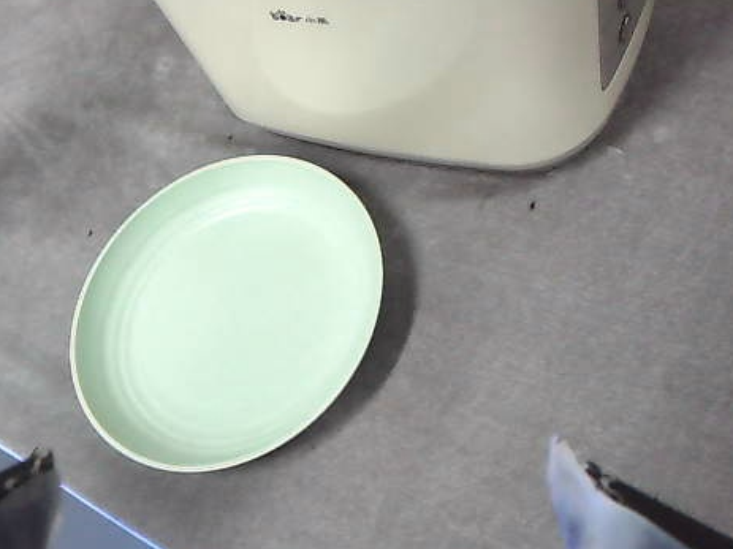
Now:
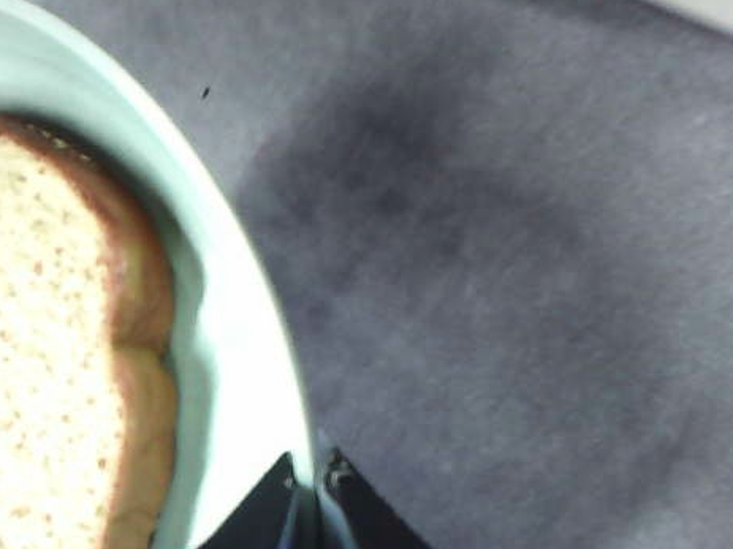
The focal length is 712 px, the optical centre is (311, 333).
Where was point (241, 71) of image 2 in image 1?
[111, 217]
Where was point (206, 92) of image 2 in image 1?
[90, 232]
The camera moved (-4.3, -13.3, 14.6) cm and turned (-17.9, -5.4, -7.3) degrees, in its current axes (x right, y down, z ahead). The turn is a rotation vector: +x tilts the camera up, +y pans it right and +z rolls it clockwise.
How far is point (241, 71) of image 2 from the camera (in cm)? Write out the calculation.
In image 1: (111, 217)
Lens distortion: small
Without the rotation = (111, 217) rotated by (17.9, 5.4, 7.3) degrees = (197, -50)
Disparity in y = -50 - 71 = -121 px
Pixels from centre = -50 - 333 = -383 px
Depth = (focal length × move down - pixels from centre × move ahead) / disparity = (712 × (-13.3) - (-383) × 14.6) / (-121) = (-9469.6 - (-5591.8)) / (-121) = -3877.8 / (-121) = 32.0 cm
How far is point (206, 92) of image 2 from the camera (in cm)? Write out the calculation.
In image 1: (90, 232)
Lens distortion: small
Without the rotation = (90, 232) rotated by (17.9, 5.4, 7.3) degrees = (173, -34)
Disparity in y = -34 - 92 = -126 px
Pixels from centre = -34 - 333 = -367 px
Depth = (focal length × move down - pixels from centre × move ahead) / disparity = (712 × (-13.3) - (-367) × 14.6) / (-126) = (-9469.6 - (-5358.2)) / (-126) = -4111.4 / (-126) = 32.6 cm
